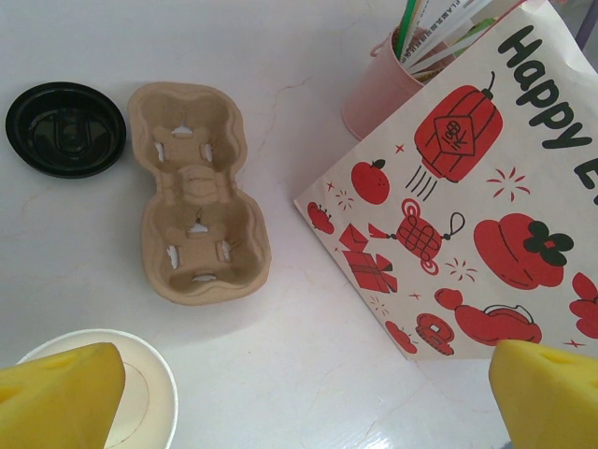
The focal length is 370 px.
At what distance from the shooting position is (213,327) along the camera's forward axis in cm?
32.6

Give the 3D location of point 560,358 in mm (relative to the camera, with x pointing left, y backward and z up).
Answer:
(-57, -79, -29)

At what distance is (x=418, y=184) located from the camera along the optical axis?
26.2cm

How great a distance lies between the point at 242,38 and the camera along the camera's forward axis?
46.4 centimetres

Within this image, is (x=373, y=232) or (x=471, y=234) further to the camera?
(x=373, y=232)

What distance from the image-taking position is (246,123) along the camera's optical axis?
41.9cm

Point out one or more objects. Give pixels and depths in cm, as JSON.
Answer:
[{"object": "empty two-well pulp carrier", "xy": [201, 192], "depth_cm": 32.3}, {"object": "pink cup", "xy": [383, 94], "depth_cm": 40.8}, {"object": "lidless cup", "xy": [141, 403], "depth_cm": 28.0}, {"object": "loose black lid", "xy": [65, 127], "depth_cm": 33.2}]

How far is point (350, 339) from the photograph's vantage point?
0.372 metres

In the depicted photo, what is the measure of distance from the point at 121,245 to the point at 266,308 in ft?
0.469

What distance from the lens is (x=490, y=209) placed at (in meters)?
0.229

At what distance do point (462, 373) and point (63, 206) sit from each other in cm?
43.6

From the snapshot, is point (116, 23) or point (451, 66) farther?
point (116, 23)

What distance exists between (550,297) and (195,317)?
0.885 ft

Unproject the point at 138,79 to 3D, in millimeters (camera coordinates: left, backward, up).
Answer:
(171, -388, 154)

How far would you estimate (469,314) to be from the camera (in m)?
0.290

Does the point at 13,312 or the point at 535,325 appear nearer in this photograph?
the point at 535,325

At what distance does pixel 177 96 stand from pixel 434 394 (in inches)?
15.68

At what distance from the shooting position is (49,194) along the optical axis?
1.033 feet
